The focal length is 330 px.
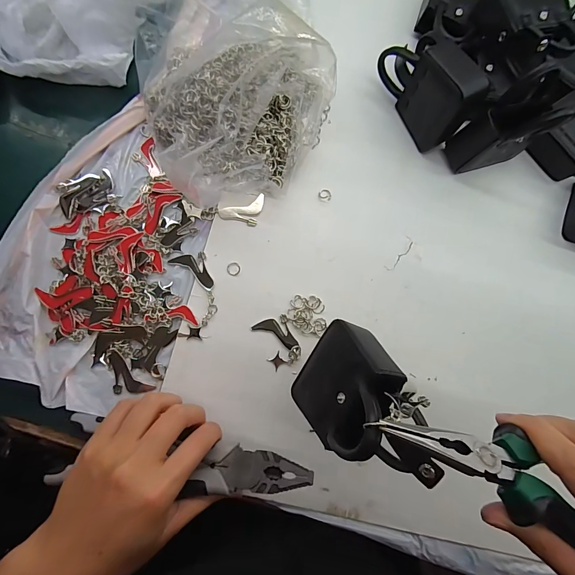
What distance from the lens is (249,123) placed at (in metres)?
0.31

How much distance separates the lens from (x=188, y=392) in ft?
0.96

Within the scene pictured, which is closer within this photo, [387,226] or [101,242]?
[101,242]

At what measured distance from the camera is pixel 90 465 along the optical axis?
0.22 meters

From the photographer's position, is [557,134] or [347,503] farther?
[557,134]

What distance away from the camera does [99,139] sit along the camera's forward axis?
1.013 ft

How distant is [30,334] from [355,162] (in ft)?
1.10

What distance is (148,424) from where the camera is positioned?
23.2 cm

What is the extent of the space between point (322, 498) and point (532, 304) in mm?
283

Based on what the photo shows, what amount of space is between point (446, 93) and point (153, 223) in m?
0.29

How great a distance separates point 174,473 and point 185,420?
0.03 meters

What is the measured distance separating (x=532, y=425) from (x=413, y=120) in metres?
0.29

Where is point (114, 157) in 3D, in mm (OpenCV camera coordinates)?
(-166, -125, 312)

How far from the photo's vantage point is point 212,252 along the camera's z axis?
1.017 ft

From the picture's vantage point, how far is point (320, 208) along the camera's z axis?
0.33 meters

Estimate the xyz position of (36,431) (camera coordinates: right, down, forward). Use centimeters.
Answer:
(-21.2, 12.2, 27.5)

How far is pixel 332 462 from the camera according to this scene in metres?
0.30

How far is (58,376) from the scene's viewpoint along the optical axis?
27.6cm

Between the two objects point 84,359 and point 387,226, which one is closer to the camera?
point 84,359

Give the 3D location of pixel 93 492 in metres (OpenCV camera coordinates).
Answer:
(-0.124, 0.131, 0.208)
